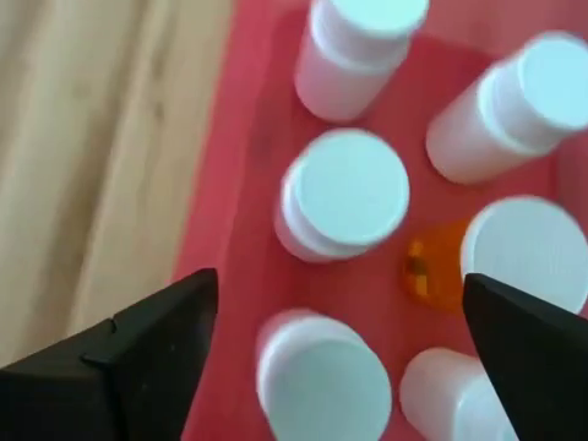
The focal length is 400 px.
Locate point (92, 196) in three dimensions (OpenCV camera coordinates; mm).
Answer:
(-89, -11, 180)

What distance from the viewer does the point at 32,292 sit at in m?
0.171

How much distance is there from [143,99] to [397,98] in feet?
0.412

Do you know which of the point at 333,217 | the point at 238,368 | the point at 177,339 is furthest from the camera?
the point at 238,368

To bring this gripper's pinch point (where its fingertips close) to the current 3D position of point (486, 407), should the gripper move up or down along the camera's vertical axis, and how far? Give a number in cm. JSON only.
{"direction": "down", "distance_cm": 4.3}

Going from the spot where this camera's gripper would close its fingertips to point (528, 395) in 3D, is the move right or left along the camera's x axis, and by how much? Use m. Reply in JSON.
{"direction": "right", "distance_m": 0.035}

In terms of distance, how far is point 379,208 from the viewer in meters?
0.119

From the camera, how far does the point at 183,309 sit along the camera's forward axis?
89 mm

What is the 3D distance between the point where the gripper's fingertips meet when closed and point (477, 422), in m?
0.071

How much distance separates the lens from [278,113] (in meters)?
0.196

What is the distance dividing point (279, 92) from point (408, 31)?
0.081 meters

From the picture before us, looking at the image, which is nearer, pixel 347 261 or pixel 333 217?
pixel 333 217

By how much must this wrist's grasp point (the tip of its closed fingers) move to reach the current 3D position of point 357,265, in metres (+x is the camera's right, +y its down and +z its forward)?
(0.015, 0.001, 0.080)

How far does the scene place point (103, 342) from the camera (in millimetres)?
69

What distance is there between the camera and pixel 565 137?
0.140m

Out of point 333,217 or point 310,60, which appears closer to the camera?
point 333,217

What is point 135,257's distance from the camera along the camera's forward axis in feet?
0.583

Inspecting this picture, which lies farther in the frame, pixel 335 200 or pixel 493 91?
pixel 493 91

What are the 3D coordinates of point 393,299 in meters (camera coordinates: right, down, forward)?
(0.048, 0.038, 0.188)

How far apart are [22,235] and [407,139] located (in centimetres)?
18.3

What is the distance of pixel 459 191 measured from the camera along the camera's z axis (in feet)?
0.660

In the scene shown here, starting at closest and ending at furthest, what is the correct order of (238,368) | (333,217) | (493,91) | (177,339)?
(177,339) < (333,217) < (493,91) < (238,368)

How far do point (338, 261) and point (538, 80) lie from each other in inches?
4.26

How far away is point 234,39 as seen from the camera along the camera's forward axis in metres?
0.200

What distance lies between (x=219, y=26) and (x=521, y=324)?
0.617 feet

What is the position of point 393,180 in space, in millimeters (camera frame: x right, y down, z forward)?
(31, -12, 121)

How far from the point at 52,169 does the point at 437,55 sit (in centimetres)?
20.0
